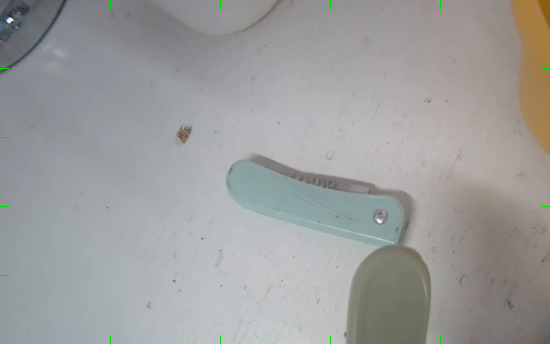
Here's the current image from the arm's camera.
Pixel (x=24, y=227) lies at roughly 25.5 cm from the camera.
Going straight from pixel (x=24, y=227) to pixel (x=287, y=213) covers 18.5 cm.
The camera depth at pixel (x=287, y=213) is 17.2 cm.
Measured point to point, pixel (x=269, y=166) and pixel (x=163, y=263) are 7.8 cm apart.
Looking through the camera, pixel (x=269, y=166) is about 18.9 cm away.
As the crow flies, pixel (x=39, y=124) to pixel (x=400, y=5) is 25.1 cm.
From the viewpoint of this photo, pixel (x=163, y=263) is 20.0 cm away.
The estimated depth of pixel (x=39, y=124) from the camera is 27.9 cm.
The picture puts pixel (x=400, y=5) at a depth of 18.2 cm.
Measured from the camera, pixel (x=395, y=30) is 17.9 cm away.
